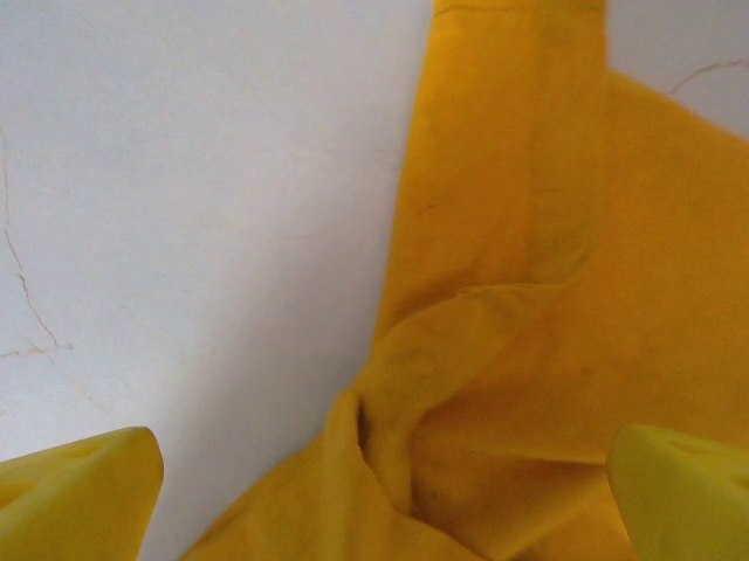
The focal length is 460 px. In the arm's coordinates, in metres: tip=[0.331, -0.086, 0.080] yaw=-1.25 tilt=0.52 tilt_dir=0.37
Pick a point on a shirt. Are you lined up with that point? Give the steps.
Shirt: at (516, 386)
Spot straight below the gripper: (388, 402)
Offset right in the picture ≈ 0.041 m
Offset up in the picture ≈ 0.003 m
Picture right, in the arm's axes = (cos(yaw), sin(yaw)) = (cos(-1.25), sin(-1.25)) = (0.315, -0.949)
Picture up, in the arm's axes = (-sin(yaw), cos(yaw)) = (0.949, 0.315)
Move = offset right × picture right + offset up × picture up = 0.041 × (0.315, -0.949) + 0.003 × (0.949, 0.315) = (0.016, -0.038) m
Target = tip + move = (0.331, -0.086) + (0.016, -0.038) = (0.347, -0.124) m
Length of the move = √(0.016² + (-0.038)²) = 0.041 m
Lined up (within 0.02 m)? 0.041 ≥ 0.02, so no
